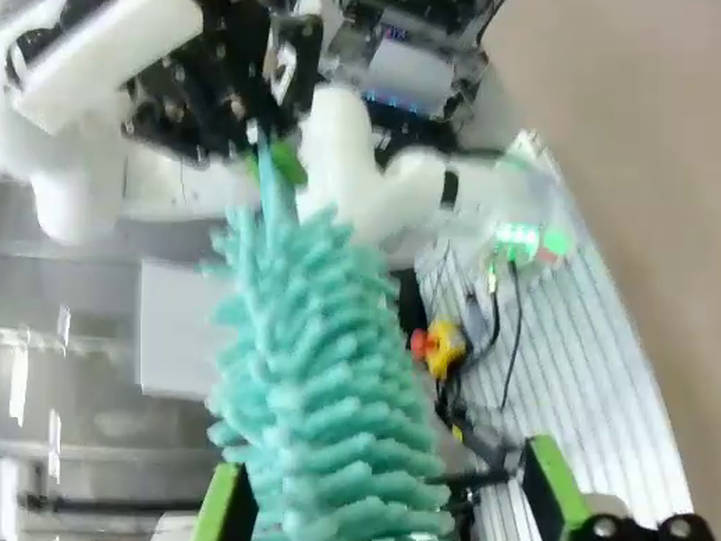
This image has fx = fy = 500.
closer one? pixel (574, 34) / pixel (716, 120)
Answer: Pixel (716, 120).
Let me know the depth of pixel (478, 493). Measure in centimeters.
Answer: 76.6 cm.
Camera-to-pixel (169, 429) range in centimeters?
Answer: 245.4 cm.
